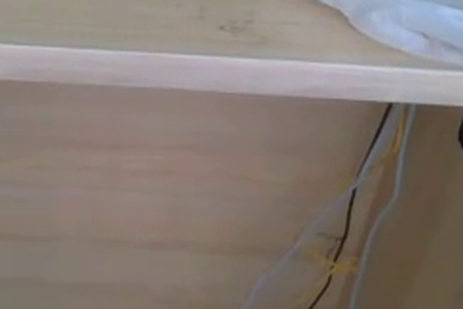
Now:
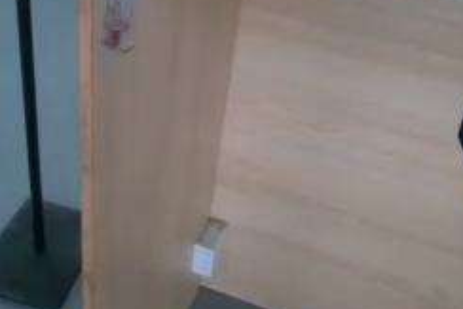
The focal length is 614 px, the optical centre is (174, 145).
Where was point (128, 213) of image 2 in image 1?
out of view
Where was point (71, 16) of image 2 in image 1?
out of view
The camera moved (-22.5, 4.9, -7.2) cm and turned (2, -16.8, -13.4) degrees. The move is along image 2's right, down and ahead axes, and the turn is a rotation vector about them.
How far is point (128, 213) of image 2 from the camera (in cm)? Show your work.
Match in image 1: out of view, so can't triangulate
Depth by eye ≈ 78.1 cm
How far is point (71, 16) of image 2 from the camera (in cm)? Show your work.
Match in image 1: out of view, so can't triangulate
Depth by eye ≈ 220.3 cm
